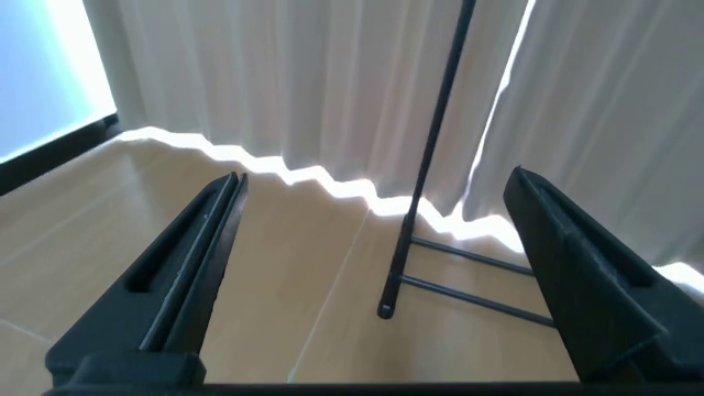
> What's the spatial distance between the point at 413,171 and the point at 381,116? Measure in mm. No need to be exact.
202 mm
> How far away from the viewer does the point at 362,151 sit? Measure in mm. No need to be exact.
1165 mm
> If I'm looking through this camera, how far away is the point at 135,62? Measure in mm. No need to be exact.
1270 mm
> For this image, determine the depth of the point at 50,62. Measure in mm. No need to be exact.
1144 mm
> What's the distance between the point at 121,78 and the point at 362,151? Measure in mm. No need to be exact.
925 mm
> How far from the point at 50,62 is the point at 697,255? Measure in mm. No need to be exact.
2020 mm
